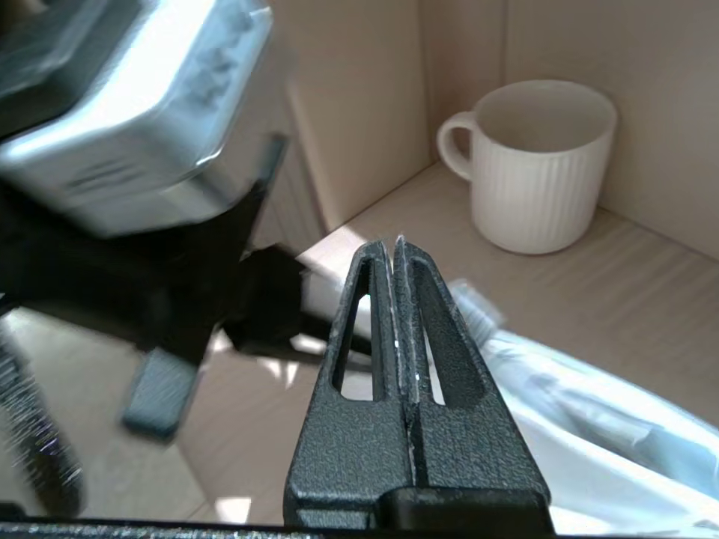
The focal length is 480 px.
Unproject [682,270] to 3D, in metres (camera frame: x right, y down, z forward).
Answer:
(0.220, 0.001, 0.331)

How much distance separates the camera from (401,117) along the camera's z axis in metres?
0.400

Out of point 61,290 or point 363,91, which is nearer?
point 61,290

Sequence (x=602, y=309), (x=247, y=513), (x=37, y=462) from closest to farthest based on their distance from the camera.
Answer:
(x=37, y=462)
(x=247, y=513)
(x=602, y=309)

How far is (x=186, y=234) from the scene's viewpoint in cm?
13.5

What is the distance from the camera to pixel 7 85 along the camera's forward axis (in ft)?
0.259

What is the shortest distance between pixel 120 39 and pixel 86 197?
0.090 ft

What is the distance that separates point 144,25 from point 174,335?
7.8 centimetres

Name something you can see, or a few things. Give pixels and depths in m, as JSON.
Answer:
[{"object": "white ribbed mug", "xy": [534, 169], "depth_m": 0.305}]

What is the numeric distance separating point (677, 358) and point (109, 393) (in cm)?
131.7

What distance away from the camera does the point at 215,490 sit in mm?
293

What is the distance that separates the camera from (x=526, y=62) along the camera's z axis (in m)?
0.359

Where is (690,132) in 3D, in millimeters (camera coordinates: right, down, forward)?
(203, -84, 298)

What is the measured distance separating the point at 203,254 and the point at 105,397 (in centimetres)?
132.4

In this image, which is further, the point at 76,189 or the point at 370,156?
the point at 370,156

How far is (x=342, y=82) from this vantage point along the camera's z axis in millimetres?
350

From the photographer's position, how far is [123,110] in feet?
0.228

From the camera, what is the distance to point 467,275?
36.1 cm
